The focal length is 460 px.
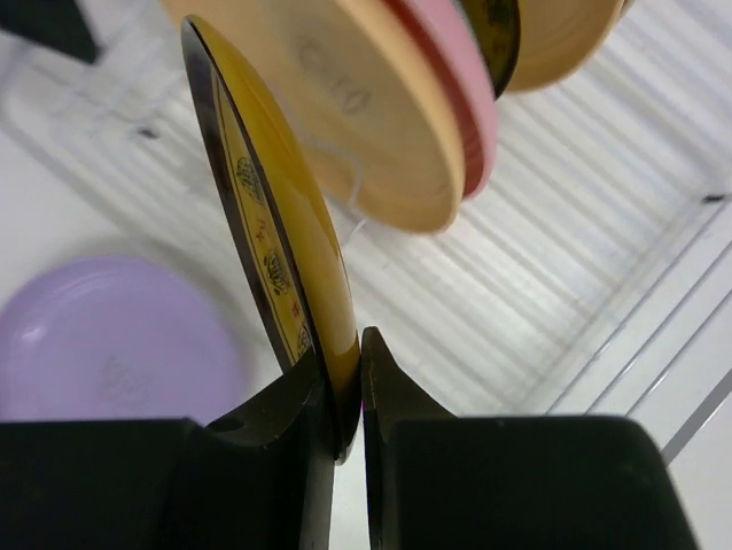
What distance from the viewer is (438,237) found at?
342 millimetres

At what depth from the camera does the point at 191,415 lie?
1.122 feet

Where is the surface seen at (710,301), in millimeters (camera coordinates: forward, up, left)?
(339, -20, -262)

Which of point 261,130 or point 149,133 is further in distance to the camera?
point 149,133

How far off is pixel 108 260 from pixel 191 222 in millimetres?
68

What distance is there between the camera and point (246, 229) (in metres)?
0.158

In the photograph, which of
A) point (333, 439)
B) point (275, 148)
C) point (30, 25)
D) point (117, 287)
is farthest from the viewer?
point (117, 287)

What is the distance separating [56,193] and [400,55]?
31.5 cm

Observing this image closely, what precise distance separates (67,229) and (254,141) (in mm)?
323

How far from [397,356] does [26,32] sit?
0.291 meters

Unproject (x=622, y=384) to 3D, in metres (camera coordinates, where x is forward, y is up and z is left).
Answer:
(0.342, -0.083, -0.196)

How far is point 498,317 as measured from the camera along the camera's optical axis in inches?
13.47

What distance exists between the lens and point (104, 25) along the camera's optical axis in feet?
1.127

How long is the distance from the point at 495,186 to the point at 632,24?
0.520 ft

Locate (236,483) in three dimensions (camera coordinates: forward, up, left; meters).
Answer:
(0.041, -0.019, 0.012)

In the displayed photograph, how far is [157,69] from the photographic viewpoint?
344mm

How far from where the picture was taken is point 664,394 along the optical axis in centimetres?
34.1

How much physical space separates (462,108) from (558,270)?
0.670ft

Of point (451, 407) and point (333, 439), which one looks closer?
point (333, 439)

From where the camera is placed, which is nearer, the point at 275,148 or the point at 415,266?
the point at 275,148

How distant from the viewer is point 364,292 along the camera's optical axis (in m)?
0.344

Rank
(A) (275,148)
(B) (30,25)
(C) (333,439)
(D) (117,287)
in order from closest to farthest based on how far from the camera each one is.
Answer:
(C) (333,439) → (A) (275,148) → (B) (30,25) → (D) (117,287)

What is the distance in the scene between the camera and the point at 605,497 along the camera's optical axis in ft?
0.097
